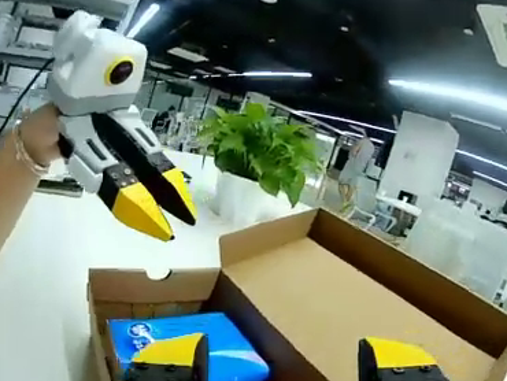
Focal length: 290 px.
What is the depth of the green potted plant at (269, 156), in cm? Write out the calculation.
Actual size ≈ 25.5 cm
Edge pixels: (220, 169), (314, 146)
Size in pixels = √((314 − 220)² + (169 − 146)²) = 97 px
Distance = focal length × actual size ÷ size in pixels = 290 × 25.5 ÷ 97 = 76.2 cm
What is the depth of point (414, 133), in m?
4.758
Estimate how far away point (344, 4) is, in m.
2.339
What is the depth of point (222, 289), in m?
0.309
